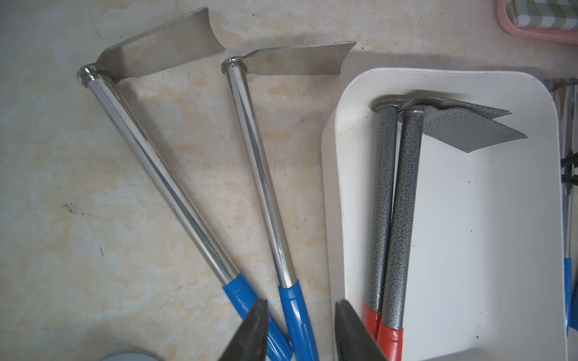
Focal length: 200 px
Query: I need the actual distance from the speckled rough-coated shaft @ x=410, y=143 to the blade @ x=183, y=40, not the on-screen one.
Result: The speckled rough-coated shaft @ x=410, y=143 and the blade @ x=183, y=40 are 26.0 centimeters apart.
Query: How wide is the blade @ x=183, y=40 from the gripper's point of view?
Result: For the blade @ x=183, y=40, the width is 4.2 centimeters.
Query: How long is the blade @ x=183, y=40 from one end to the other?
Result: At its longest, the blade @ x=183, y=40 measures roughly 11.0 centimeters.
